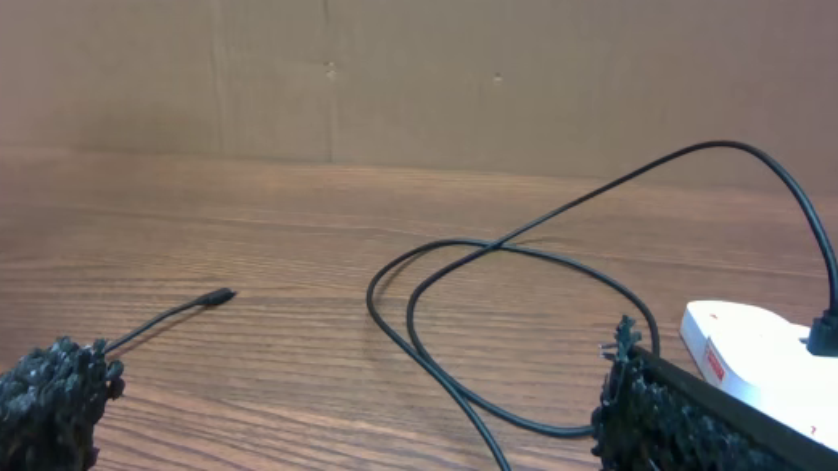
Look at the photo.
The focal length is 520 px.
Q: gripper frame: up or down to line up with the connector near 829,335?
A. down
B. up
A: A. down
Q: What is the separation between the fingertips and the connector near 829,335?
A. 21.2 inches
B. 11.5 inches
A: B. 11.5 inches
